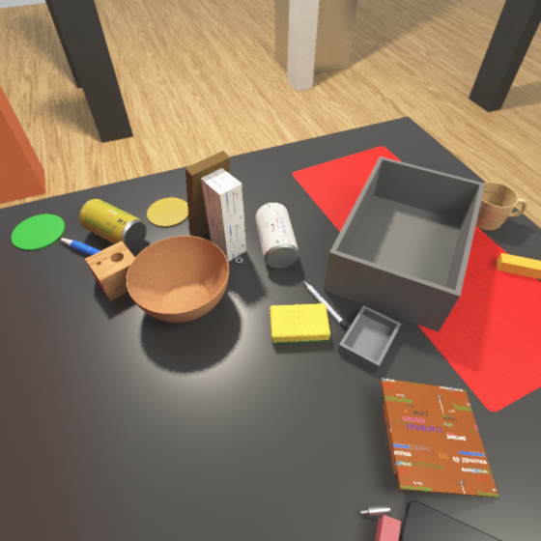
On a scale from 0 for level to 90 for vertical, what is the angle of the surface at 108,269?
1 degree
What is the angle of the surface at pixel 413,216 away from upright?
90 degrees
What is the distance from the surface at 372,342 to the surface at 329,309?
90 mm
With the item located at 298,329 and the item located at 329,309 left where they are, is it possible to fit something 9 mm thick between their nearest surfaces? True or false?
false
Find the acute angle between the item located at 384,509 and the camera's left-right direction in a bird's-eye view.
6 degrees
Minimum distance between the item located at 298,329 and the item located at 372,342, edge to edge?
21 mm
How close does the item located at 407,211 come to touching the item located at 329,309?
15 mm
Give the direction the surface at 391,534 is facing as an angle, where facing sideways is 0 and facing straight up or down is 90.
90 degrees
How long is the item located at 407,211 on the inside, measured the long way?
281 mm
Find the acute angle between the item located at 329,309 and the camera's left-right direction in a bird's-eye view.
56 degrees
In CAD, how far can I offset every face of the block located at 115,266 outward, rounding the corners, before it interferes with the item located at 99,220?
14 mm
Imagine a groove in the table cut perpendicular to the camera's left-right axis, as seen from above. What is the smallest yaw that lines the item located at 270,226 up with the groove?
9 degrees
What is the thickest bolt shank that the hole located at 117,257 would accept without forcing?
23 mm
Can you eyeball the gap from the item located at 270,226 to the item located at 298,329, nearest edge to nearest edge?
97 mm
